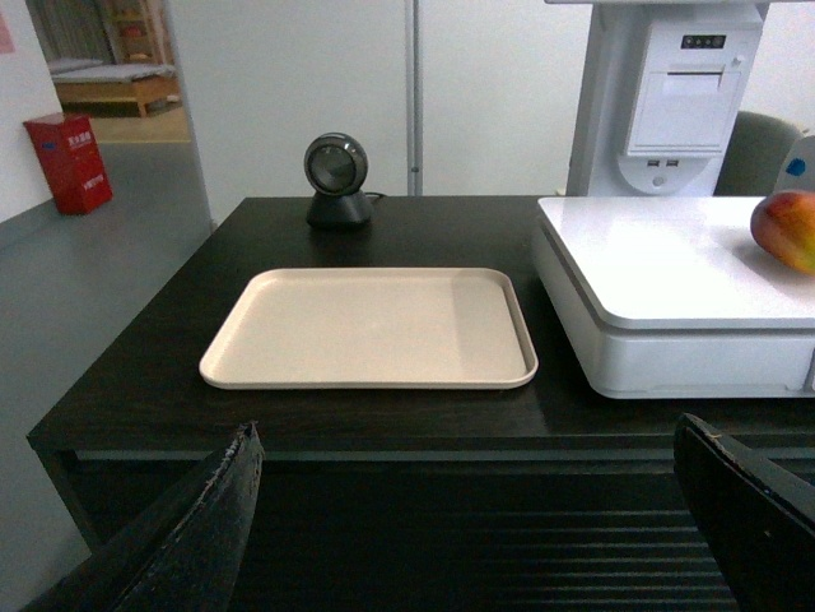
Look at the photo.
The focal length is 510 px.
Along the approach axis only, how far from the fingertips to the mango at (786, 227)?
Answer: ~320 millimetres
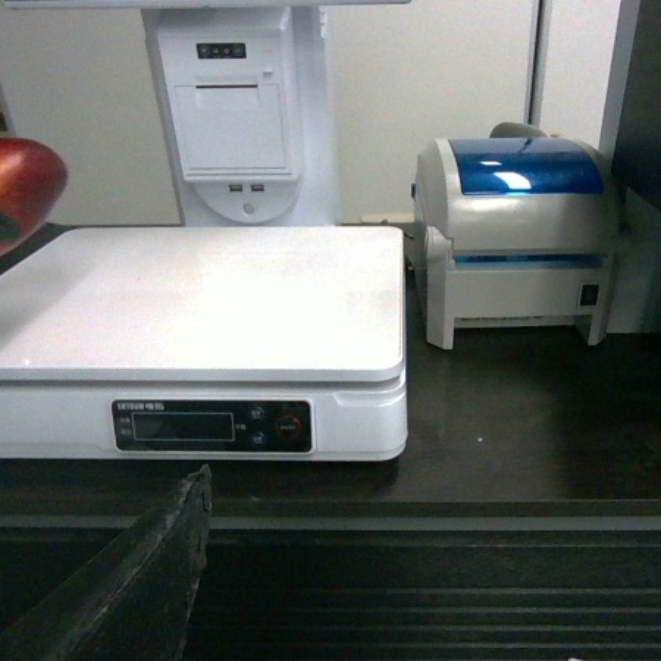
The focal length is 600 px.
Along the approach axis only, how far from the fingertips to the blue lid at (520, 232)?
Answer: ~419 millimetres
